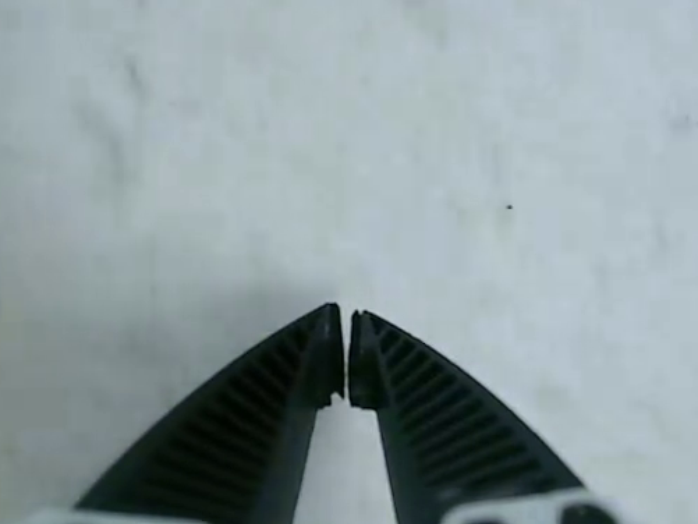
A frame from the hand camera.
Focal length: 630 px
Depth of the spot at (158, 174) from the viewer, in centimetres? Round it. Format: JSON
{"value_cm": 13}
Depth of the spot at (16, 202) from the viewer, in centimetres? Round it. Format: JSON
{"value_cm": 13}
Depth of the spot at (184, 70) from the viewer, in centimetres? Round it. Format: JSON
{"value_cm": 13}
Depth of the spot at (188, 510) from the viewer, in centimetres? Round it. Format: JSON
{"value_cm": 8}
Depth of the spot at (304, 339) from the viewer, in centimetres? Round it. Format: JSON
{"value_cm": 12}
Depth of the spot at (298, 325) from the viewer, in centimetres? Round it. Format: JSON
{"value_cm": 12}
